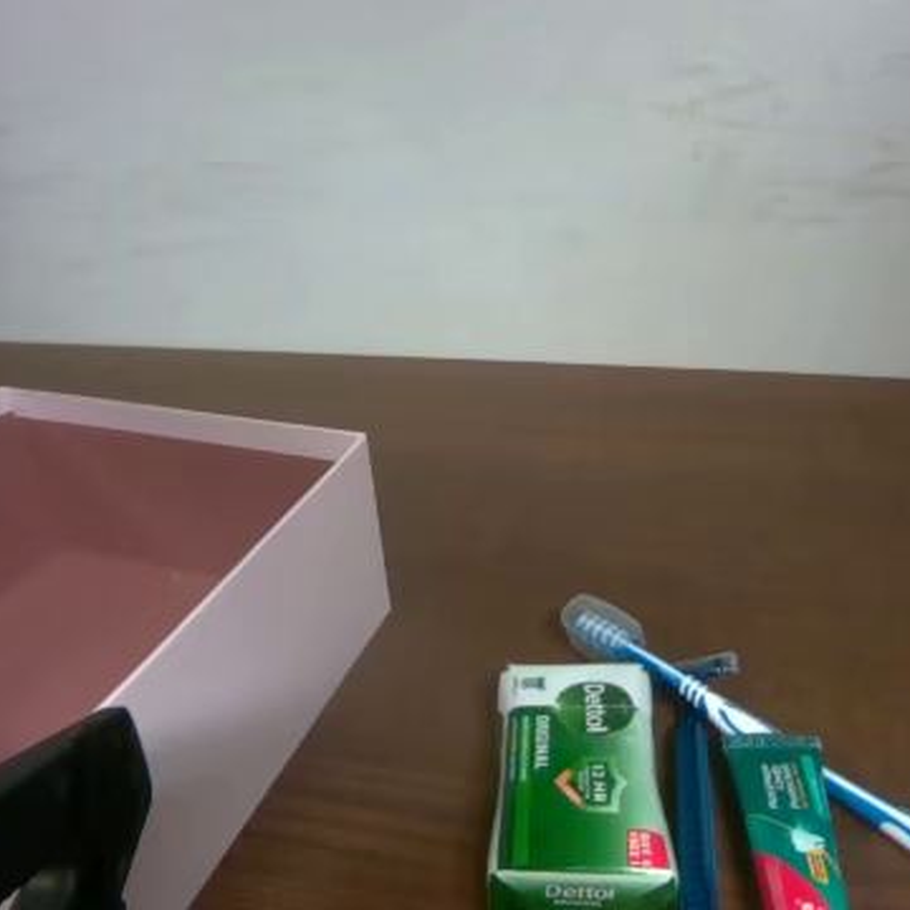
<question>Could you tell me the side and height adjustment to line the gripper up with the toothpaste tube?</question>
<answer>Right by 7.7 cm, down by 14.1 cm</answer>
<question>How far do the fingertips need to slide left or right to match up with the blue toothbrush?</question>
<answer>Right by 5.3 cm</answer>
<question>how much to nudge the hand left or right for the green soap packet</question>
<answer>Right by 1.4 cm</answer>
<question>How much reach is still needed along the approach axis to get level with the blue toothbrush?</question>
<answer>17.7 cm</answer>
